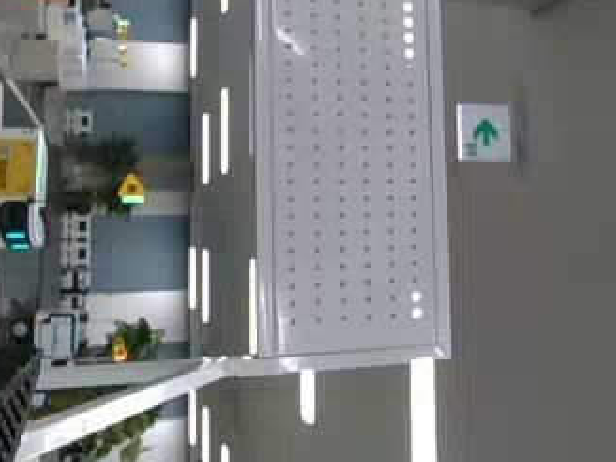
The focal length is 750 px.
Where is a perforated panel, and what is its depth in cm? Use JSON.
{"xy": [354, 48], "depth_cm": 73.2}
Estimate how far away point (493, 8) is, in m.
2.852
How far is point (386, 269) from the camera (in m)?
0.721
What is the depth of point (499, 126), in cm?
288.8
